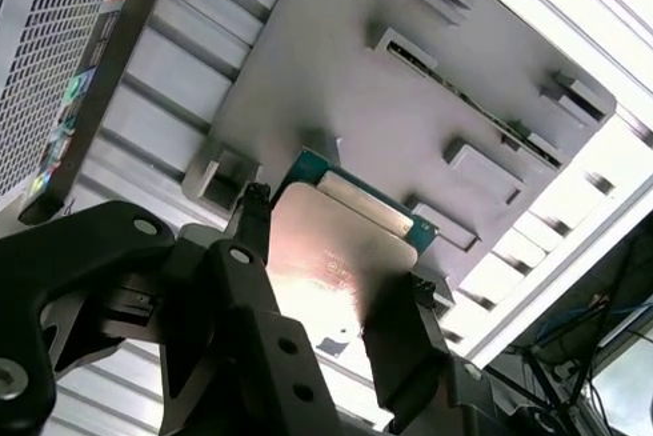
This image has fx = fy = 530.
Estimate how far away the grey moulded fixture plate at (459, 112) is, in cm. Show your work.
Physical span ≈ 21.7 cm
Opposite edges: (265, 26), (550, 181)
Span in pixels = √((550 - 265)² + (181 - 26)²) = 324 px
Distance from the camera = focal length × physical span / span in pixels = 530 × 21.7 / 324 = 35.5 cm
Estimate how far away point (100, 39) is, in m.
0.297
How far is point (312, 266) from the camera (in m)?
0.146
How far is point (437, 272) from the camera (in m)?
0.404
